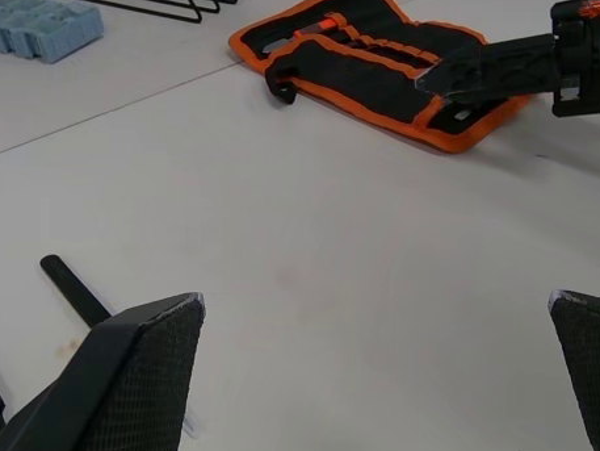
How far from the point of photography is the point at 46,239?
0.259 m

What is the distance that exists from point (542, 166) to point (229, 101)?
210 mm

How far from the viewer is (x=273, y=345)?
0.677 feet

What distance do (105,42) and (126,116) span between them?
13.2cm

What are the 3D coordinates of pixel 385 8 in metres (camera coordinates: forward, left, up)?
(0.446, -0.073, 0.183)

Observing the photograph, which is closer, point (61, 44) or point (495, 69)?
point (495, 69)

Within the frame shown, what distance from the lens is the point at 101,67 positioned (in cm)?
41.1

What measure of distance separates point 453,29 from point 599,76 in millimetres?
174

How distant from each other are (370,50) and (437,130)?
11.3 centimetres

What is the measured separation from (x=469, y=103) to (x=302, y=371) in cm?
19.4

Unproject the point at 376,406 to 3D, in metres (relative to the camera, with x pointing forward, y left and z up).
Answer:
(0.184, -0.028, -0.066)

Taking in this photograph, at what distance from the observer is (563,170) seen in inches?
11.81

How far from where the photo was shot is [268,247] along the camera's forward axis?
0.250 m

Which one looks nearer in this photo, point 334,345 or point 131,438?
point 131,438

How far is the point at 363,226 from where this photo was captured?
0.260 meters

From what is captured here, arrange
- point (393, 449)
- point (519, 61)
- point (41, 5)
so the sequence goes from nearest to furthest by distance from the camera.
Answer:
point (393, 449)
point (519, 61)
point (41, 5)

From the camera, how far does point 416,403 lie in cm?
18.4

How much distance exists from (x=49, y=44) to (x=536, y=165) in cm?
34.8

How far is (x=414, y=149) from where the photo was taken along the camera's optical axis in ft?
1.045

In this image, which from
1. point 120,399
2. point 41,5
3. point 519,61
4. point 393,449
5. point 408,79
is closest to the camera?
point 120,399

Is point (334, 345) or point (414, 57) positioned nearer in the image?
point (334, 345)

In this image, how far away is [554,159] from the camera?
0.309 meters

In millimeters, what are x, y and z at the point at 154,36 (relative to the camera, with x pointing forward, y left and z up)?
(456, 123, 159)
